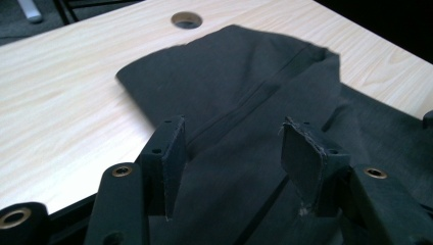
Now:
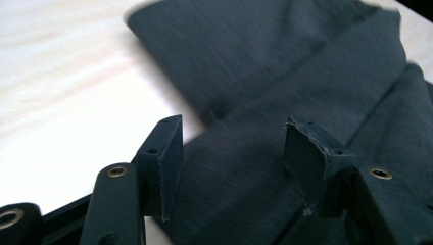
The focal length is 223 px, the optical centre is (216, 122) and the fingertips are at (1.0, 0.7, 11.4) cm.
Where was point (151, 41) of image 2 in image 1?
[137, 91]
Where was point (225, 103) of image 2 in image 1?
[193, 149]
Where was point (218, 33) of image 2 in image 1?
[191, 83]
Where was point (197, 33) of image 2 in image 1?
[173, 85]
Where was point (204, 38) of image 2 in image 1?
[179, 89]
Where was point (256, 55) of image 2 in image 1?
[221, 103]
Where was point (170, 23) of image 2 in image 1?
[150, 79]
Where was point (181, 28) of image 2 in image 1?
[160, 79]
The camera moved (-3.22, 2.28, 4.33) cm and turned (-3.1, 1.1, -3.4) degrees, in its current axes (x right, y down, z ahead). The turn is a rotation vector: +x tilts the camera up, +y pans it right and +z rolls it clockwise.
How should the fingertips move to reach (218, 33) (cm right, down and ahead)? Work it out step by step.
Same point in image 1: (191, 83)
Lens distortion: small
Corrected for the turn = (191, 83) rotated by (3.1, -1.1, 3.4) degrees = (189, 69)
Disparity in y = 69 - 33 = 36 px
Pixels from centre = 69 - 122 = -53 px
Depth = (focal length * move down - pixels from centre * move ahead) / disparity = (223 * 2.28 - (-53) * 4.33) / 36 = (508.44 - (-229.49)) / 36 = 737.93 / 36 = 20.5 cm
Right of the camera = (x - centre x) * depth / focal length = (218 - 216) * 20.5 / 223 = 0.2 cm
Down from the camera = (y - centre y) * depth / focal length = (33 - 122) * 20.5 / 223 = -8.2 cm
From the fingertips = (right, down, depth) - fingertips = (0.2, -8.2, 20.5) - (1.0, 0.7, 11.4) = (-0.8, -8.9, 9.1) cm
If I closed now, would that point be between the fingertips? no
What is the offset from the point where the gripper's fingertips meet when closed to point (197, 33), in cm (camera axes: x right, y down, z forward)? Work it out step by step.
Same point in image 1: (173, 85)
Lens distortion: small
Corrected for the turn = (173, 85) rotated by (3.1, -1.1, 3.4) degrees = (171, 70)
Disparity in y = 70 - 33 = 37 px
Pixels from centre = 70 - 122 = -52 px
Depth = (focal length * move down - pixels from centre * move ahead) / disparity = (223 * 2.28 - (-52) * 4.33) / 37 = (508.44 - (-225.16)) / 37 = 733.6 / 37 = 19.8 cm
Right of the camera = (x - centre x) * depth / focal length = (197 - 216) * 19.8 / 223 = -1.7 cm
Down from the camera = (y - centre y) * depth / focal length = (33 - 122) * 19.8 / 223 = -7.9 cm
From the fingertips = (right, down, depth) - fingertips = (-1.7, -7.9, 19.8) - (1.0, 0.7, 11.4) = (-2.7, -8.6, 8.4) cm
If I closed now, would that point be between the fingertips? no
